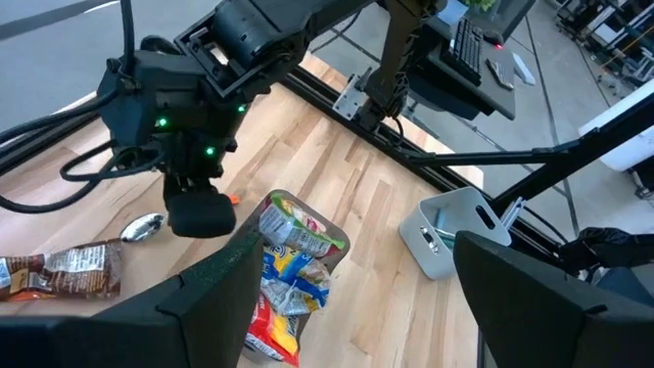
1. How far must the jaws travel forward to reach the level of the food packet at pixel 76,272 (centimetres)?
20.9
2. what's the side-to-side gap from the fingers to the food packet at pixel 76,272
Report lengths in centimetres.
29.0 left
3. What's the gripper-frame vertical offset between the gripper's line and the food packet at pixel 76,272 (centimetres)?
15.5 down
